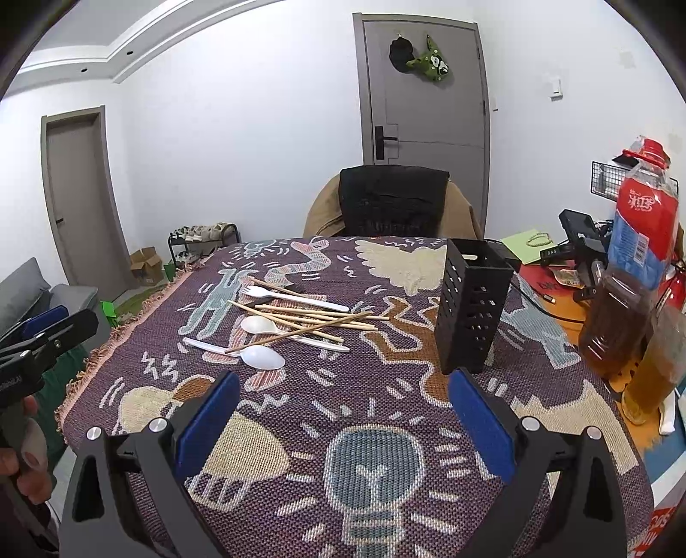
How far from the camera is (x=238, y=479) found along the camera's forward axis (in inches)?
6.36

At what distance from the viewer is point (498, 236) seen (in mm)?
1471

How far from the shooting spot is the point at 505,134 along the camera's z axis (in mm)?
1129

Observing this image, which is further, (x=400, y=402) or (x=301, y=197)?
(x=301, y=197)

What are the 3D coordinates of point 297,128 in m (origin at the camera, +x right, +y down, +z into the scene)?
(-0.303, -1.119, 1.512)

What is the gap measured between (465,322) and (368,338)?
0.413 ft

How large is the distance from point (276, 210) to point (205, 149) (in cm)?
79.7

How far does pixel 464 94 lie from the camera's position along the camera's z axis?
123.3 centimetres

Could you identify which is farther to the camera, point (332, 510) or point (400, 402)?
point (400, 402)

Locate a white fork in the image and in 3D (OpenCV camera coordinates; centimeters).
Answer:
(292, 296), at (-7.5, 0.3, 38.6)

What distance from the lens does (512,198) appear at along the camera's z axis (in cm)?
121.5

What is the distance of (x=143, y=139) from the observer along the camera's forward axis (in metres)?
1.54

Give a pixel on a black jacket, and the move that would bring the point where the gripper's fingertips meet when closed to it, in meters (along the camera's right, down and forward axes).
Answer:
(392,201), offset (0.132, -0.279, 0.528)

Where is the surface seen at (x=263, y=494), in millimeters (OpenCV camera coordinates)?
(-61, 153, 152)

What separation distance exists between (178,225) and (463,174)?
234.5cm

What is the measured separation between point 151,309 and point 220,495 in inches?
14.95

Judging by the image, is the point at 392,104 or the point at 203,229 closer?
the point at 392,104

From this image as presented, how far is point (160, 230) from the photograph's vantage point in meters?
2.02

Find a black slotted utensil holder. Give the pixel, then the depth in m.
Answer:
(472, 304), 0.208 m

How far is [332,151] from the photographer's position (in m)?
1.58
